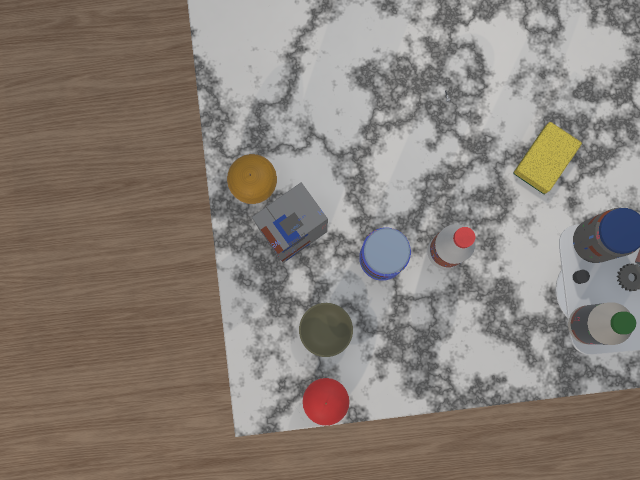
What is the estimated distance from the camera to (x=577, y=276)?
4.606 ft

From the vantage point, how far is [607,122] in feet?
5.36

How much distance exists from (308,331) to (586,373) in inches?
18.51

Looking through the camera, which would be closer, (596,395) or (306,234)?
(306,234)

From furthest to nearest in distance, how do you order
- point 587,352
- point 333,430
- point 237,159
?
point 333,430, point 237,159, point 587,352

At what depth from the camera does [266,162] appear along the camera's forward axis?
1.57 meters

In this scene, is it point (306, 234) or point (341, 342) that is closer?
point (306, 234)

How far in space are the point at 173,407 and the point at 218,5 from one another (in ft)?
3.25

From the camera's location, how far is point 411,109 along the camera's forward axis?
163.7cm

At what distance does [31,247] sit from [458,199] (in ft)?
3.69

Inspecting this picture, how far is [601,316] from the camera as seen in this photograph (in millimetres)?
1281

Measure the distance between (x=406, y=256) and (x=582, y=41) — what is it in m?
0.52

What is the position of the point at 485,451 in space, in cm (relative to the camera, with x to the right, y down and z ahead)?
(38.4, 49.1, 220.3)

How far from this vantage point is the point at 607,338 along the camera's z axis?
1.28m

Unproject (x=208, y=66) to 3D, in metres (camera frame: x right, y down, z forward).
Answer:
(-0.193, -0.301, 1.646)

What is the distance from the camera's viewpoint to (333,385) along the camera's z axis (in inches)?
60.26

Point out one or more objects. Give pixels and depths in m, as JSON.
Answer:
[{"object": "gear", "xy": [625, 279], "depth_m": 1.415}, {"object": "bottle", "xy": [601, 324], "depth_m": 1.278}]

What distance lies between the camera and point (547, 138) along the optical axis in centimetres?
159.1
